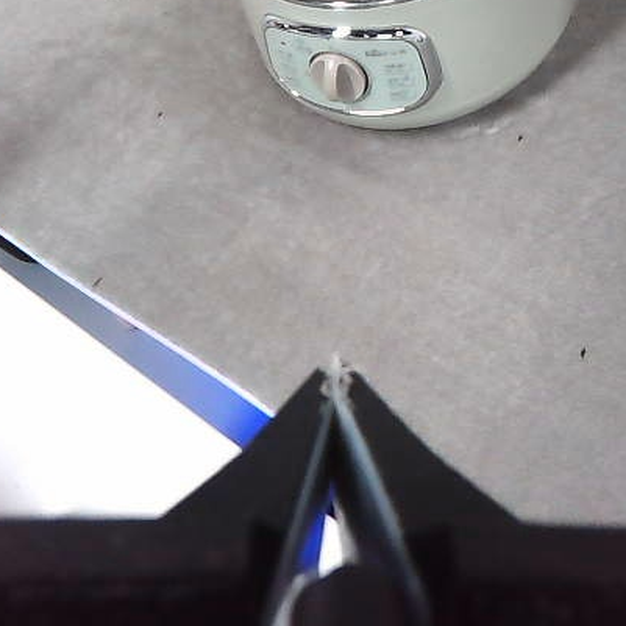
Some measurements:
- gripper aperture needed for the knob? Reply in plain English.
- Around 38 millimetres, I'd say.
